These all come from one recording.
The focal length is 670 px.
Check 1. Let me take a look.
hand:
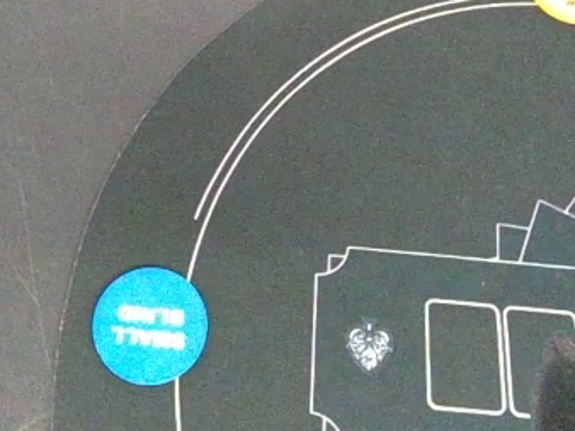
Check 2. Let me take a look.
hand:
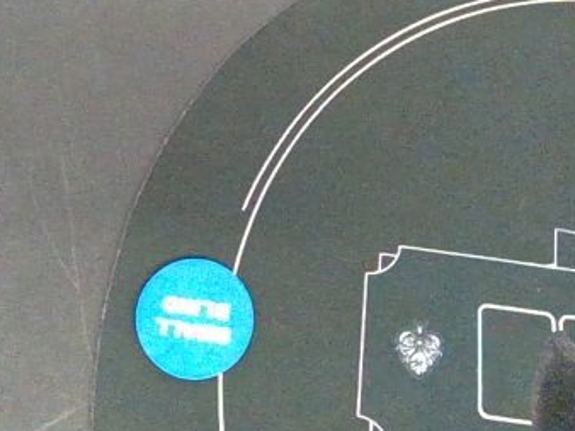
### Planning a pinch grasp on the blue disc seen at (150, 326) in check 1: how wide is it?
About 4.9 centimetres.

